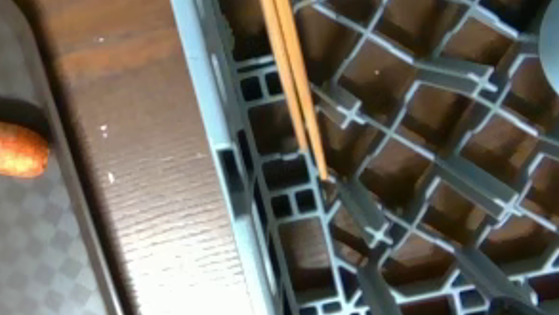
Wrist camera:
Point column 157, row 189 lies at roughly 14.2 inches from the camera.
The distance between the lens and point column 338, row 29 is 13.4 inches.
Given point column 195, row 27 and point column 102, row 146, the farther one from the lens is point column 102, row 146.
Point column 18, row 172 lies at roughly 13.0 inches from the camera.
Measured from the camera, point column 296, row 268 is 14.5 inches away.
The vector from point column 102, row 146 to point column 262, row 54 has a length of 4.2 inches.
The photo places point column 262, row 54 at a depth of 13.3 inches.
